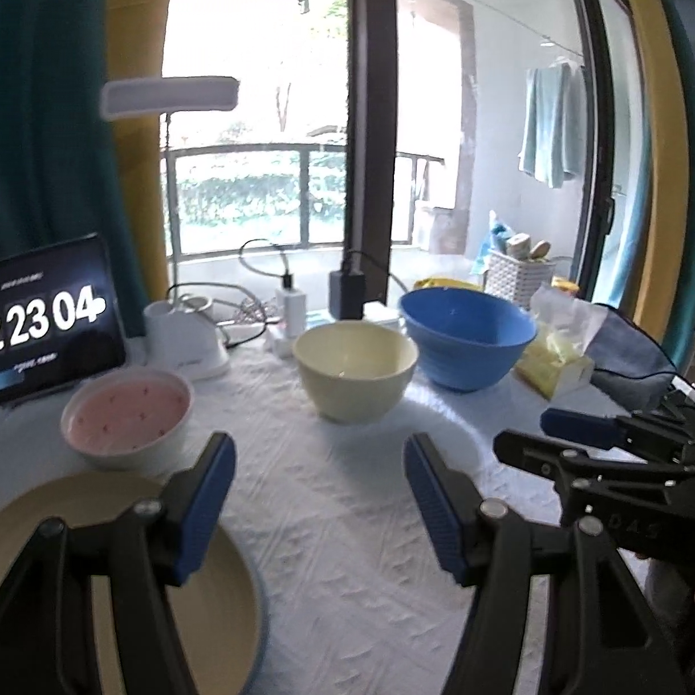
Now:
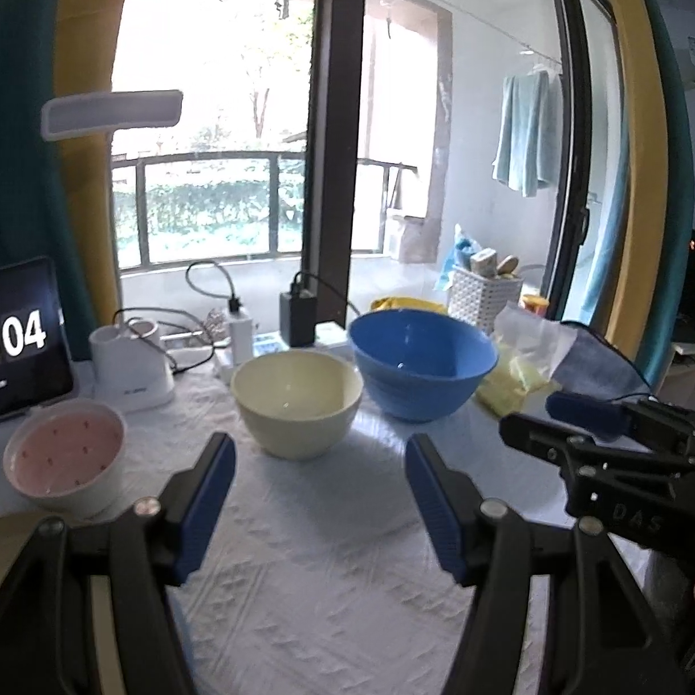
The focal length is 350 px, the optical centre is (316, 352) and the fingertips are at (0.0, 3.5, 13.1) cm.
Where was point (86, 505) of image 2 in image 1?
[148, 467]
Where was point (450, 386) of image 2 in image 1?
[495, 354]
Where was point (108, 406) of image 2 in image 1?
[170, 372]
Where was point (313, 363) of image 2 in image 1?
[368, 333]
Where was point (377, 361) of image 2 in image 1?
[429, 329]
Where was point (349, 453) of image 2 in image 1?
[403, 418]
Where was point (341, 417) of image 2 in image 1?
[396, 383]
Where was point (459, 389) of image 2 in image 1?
[502, 359]
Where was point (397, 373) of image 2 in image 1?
[448, 340]
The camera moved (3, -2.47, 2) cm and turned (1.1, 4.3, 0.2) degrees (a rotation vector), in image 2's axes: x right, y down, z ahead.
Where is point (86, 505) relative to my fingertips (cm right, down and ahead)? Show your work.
In image 1: (148, 467)
Lens distortion: too large to triangulate
Depth ≈ 20.2 cm
Right of the camera ≈ -17.2 cm
Down from the camera ≈ 11.5 cm
Offset = (right, down, depth) - fingertips = (-17.2, 11.5, 20.2) - (0.0, 3.5, 13.1) = (-17.2, 8.0, 7.1) cm
If I closed now, would that point be between the fingertips? no
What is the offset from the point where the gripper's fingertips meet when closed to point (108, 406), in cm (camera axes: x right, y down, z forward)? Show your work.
In image 1: (170, 372)
Lens distortion: too large to triangulate
Depth ≈ 26.9 cm
Right of the camera ≈ -18.6 cm
Down from the camera ≈ 4.8 cm
Offset = (right, down, depth) - fingertips = (-18.6, 4.8, 26.9) - (0.0, 3.5, 13.1) = (-18.6, 1.3, 13.8) cm
If I closed now, would that point be between the fingertips? no
